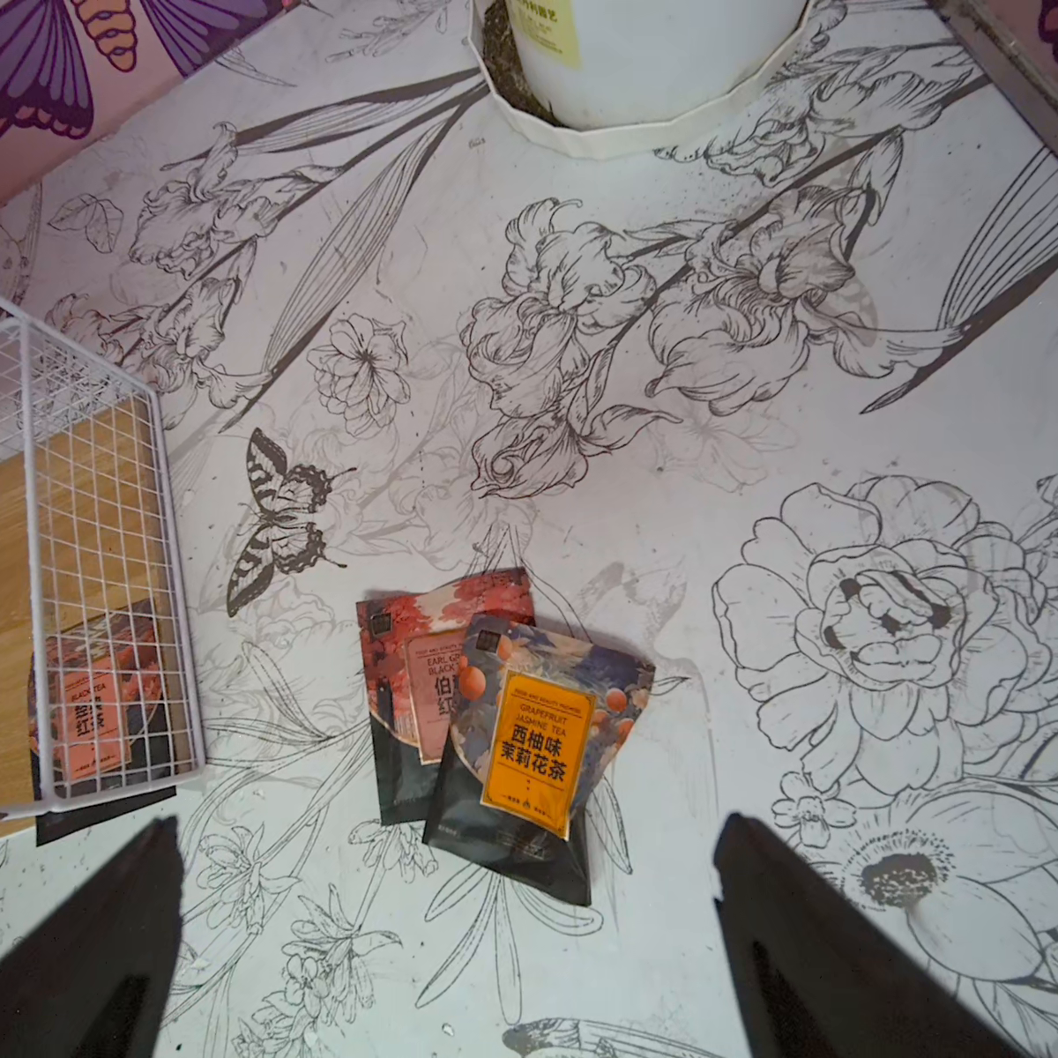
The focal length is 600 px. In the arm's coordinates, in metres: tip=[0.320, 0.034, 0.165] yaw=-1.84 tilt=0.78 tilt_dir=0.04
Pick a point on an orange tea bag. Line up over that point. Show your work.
Orange tea bag: at (535, 741)
Going straight down, the gripper lands at: (560, 766)
Offset right in the picture ≈ -0.009 m
Offset up in the picture ≈ 0.008 m
Picture right, in the arm's axes = (cos(yaw), sin(yaw)) = (cos(-1.84), sin(-1.84)) = (-0.266, -0.964)
Picture up, in the arm's axes = (-sin(yaw), cos(yaw)) = (0.964, -0.266)
Move = offset right × picture right + offset up × picture up = -0.009 × (-0.266, -0.964) + 0.008 × (0.964, -0.266) = (0.010, 0.007) m
Target = tip + move = (0.320, 0.034) + (0.010, 0.007) = (0.330, 0.041) m
Distance to move = √(0.010² + 0.007²) = 0.012 m
Lined up to begin with (within 0.02 m)? 0.012 < 0.02, so yes
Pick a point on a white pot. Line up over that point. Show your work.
White pot: at (634, 66)
Going straight down, the gripper lands at: (560, 766)
Offset right in the picture ≈ 0.046 m
Offset up in the picture ≈ 0.261 m
Picture right, in the arm's axes = (cos(yaw), sin(yaw)) = (cos(-1.84), sin(-1.84)) = (-0.266, -0.964)
Picture up, in the arm's axes = (-sin(yaw), cos(yaw)) = (0.964, -0.266)
Move = offset right × picture right + offset up × picture up = 0.046 × (-0.266, -0.964) + 0.261 × (0.964, -0.266) = (0.239, -0.114) m
Target = tip + move = (0.320, 0.034) + (0.239, -0.114) = (0.559, -0.080) m
Distance to move = √(0.239² + (-0.114)²) = 0.265 m
Lined up to begin with (within 0.02 m)? 0.265 ≥ 0.02, so no
